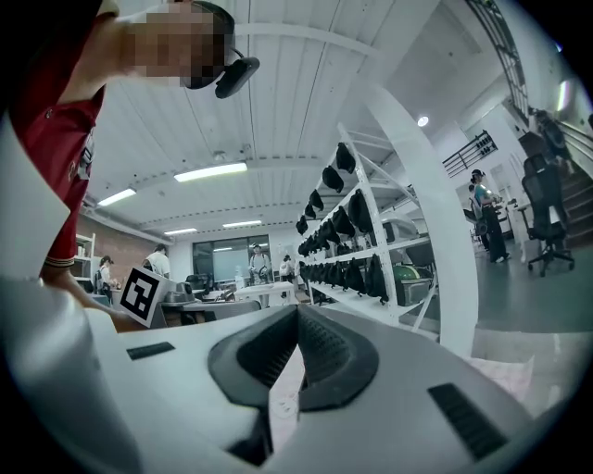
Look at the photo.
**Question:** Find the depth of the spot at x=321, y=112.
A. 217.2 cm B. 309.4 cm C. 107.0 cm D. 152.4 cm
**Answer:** D

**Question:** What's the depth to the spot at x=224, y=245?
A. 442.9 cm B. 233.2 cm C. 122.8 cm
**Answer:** A

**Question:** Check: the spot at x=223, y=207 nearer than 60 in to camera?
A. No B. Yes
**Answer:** A

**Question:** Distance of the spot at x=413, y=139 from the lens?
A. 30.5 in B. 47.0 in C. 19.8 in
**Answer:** A

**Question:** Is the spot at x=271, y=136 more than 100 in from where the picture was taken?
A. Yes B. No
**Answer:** B

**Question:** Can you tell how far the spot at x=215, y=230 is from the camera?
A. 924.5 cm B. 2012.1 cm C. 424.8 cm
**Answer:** C

